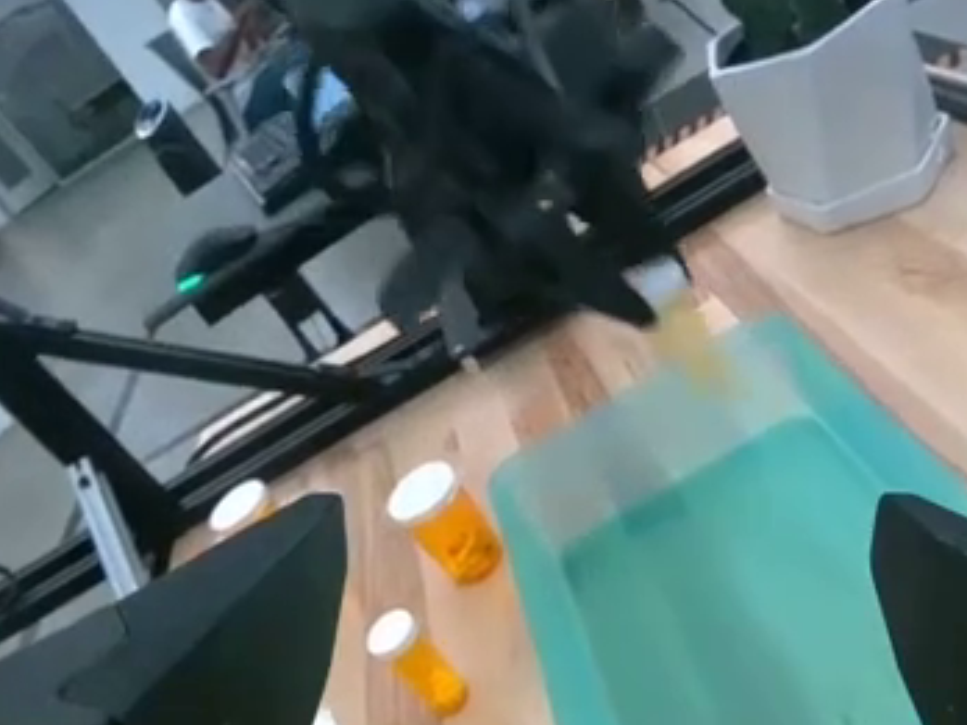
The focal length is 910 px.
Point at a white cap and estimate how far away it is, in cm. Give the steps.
Position in the image: (426, 490)
Opposite edges: (391, 513), (453, 472)
Size in the image = sqrt((453 - 391)^2 + (513 - 472)^2) = 74 px
True size: about 4.5 cm
Depth = focal length * true size / size in the image = 910 * 4.5 / 74 = 55.3 cm
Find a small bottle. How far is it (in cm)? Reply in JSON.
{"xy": [401, 645], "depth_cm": 45.6}
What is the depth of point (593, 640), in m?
0.475
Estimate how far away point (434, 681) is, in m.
0.474
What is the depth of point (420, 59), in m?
0.375
